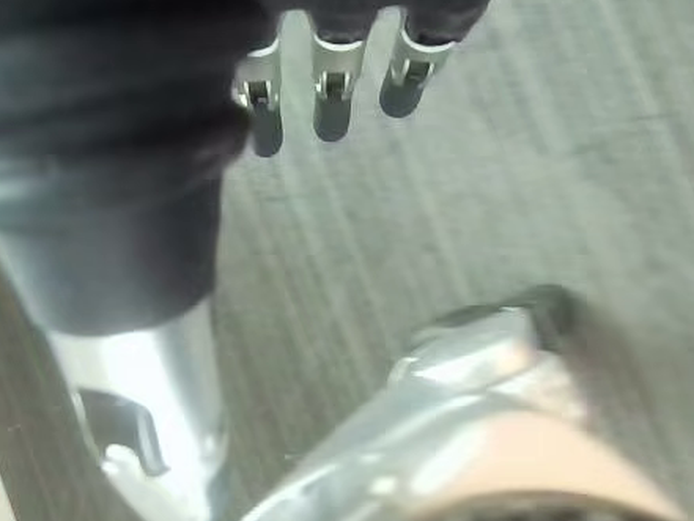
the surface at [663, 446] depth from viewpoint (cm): 57.3
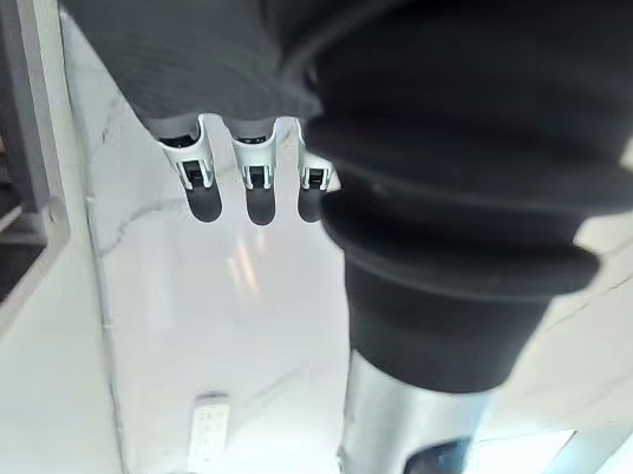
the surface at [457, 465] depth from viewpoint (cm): 7.1
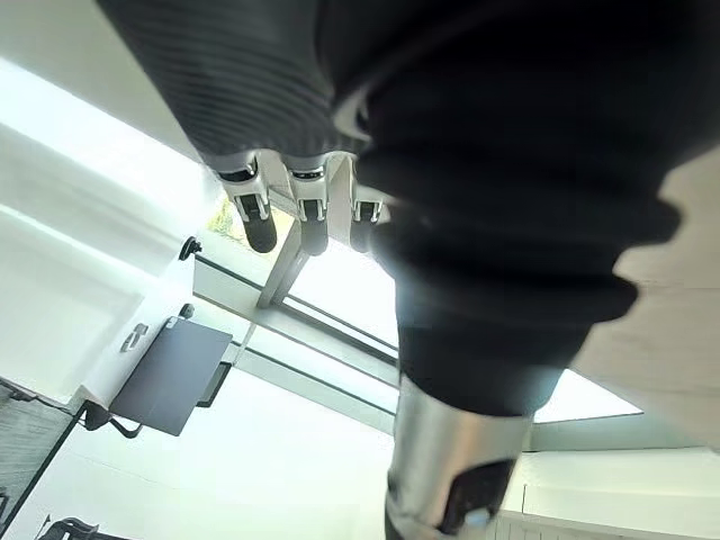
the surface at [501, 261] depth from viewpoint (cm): 4.9
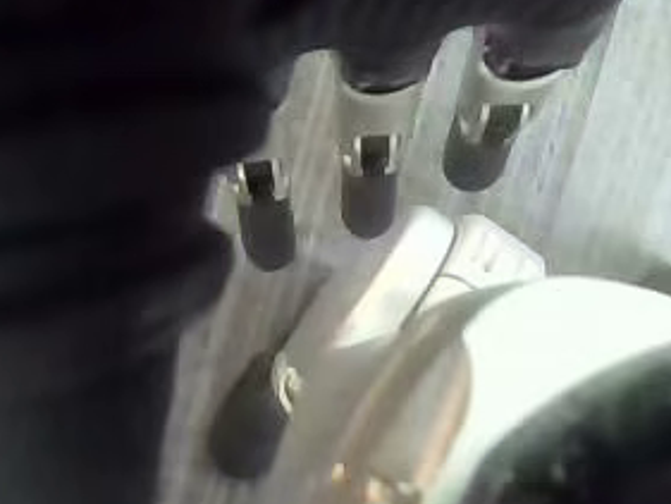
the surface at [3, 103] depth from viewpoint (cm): 5.0
